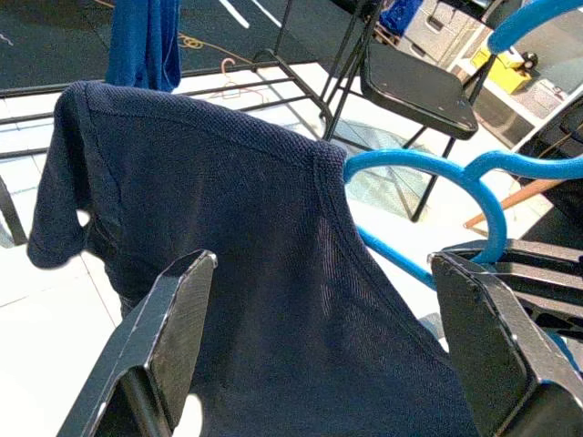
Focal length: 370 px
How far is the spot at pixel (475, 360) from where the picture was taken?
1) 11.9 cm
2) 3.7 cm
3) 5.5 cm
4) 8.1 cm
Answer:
4
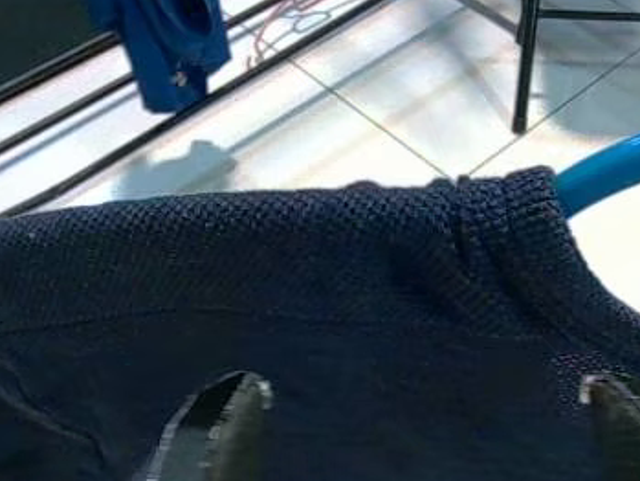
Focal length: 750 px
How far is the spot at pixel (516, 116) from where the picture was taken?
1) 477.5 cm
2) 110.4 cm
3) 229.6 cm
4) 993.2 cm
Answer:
2
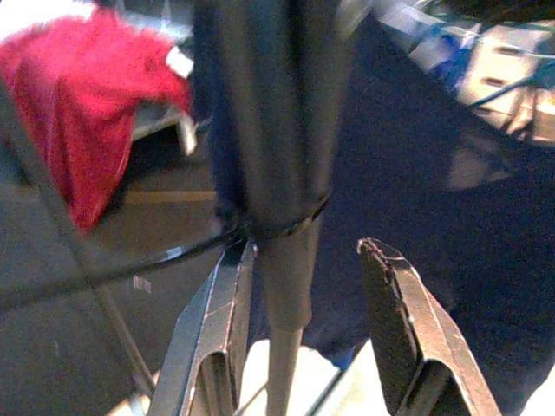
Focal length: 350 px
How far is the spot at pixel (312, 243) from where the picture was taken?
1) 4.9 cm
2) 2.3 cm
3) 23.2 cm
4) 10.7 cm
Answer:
4
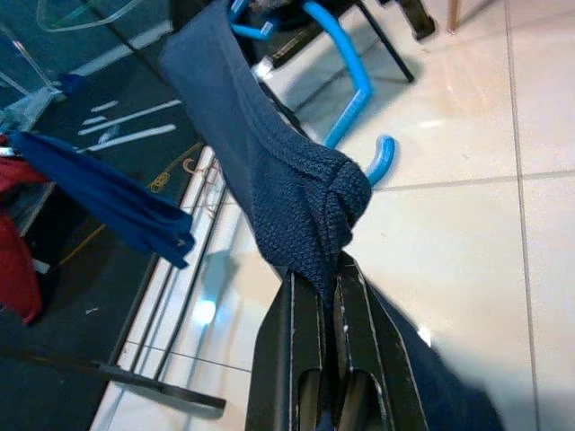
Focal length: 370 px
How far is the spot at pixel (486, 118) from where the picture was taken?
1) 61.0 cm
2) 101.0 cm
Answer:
2
